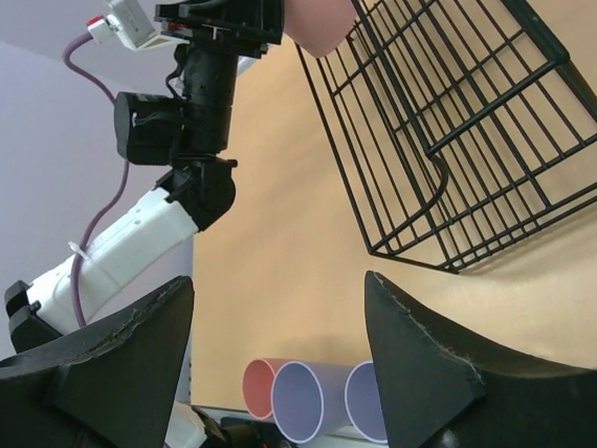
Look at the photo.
- How far is the point at x=82, y=371 away from the point at x=243, y=338?
Options: 71.3 cm | 154.8 cm
- 71.3 cm
- the point at x=82, y=371 further from lens than the point at x=243, y=338
Options: Yes | No
- No
- Estimate how far from the lens the point at x=430, y=22 is.
Options: 26.0 cm | 56.6 cm
- 56.6 cm
